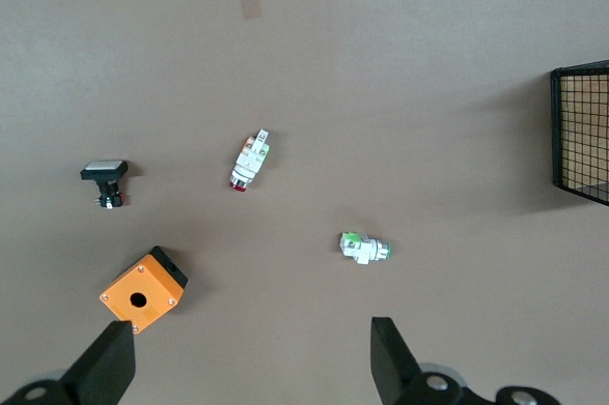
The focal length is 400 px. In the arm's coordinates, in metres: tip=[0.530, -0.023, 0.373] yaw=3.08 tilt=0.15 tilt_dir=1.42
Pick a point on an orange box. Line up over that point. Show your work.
Orange box: pixel (148, 290)
Going straight down, the gripper lands at: (276, 155)
Gap right in the picture: about -0.164 m
Gap up in the picture: about -0.158 m
Picture right, in the arm's axes = (cos(yaw), sin(yaw)) = (cos(3.08), sin(3.08)) = (-0.998, 0.062)
Picture up, in the arm's axes = (-sin(yaw), cos(yaw)) = (-0.062, -0.998)
Move = gap right * picture right + gap up * picture up = -0.164 * (-0.998, 0.062) + (-0.158) * (-0.062, -0.998) = (0.173, 0.148) m
Goal = tip + move = (0.530, -0.023) + (0.173, 0.148) = (0.703, 0.125) m
Length of the move = sqrt(0.173^2 + 0.148^2) = 0.228 m
Lined up to begin with (within 0.02 m)? 0.228 >= 0.02, so no
